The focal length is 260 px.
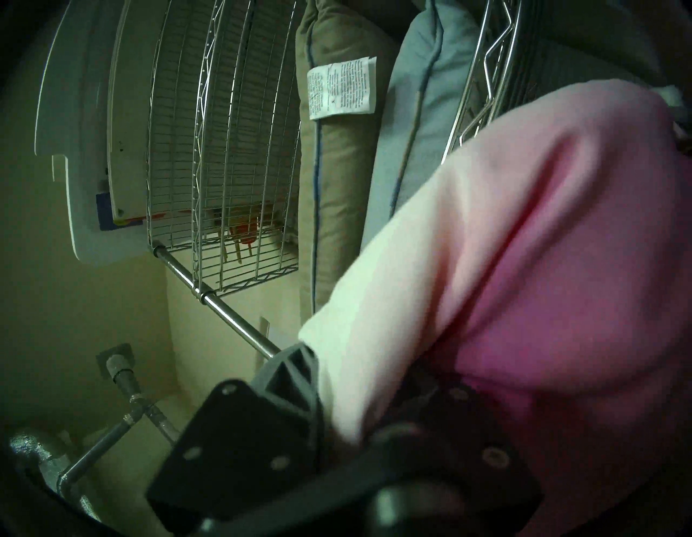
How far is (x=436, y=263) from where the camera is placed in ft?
0.265

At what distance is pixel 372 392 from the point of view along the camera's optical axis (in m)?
0.075

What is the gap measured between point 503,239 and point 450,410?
53mm

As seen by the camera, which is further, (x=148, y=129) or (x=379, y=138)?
(x=148, y=129)

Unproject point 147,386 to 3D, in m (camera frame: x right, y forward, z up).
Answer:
(-1.804, 2.133, -1.103)

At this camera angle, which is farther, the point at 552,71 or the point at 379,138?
the point at 552,71

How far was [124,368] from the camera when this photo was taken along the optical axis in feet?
5.715

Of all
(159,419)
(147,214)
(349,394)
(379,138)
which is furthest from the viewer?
(159,419)

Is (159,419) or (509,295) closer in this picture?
(509,295)

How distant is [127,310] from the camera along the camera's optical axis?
5.780 feet

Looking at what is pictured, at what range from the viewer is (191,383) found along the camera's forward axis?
217.4 centimetres

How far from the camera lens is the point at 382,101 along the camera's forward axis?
271 mm

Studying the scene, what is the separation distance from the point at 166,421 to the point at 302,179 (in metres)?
2.299

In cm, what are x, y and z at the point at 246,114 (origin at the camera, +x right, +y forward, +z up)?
(-25.1, 63.6, 39.2)

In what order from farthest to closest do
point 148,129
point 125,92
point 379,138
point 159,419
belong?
point 159,419, point 148,129, point 125,92, point 379,138

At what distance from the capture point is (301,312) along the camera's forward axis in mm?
458

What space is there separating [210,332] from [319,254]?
1.640 metres

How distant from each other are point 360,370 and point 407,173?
0.777ft

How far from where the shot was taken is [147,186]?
0.546 metres

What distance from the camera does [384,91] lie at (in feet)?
0.863

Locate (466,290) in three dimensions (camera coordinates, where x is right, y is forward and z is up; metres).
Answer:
(0.039, 0.081, -0.007)

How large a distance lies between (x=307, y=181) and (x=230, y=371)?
67.25 inches

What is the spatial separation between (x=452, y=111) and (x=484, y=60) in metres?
0.050
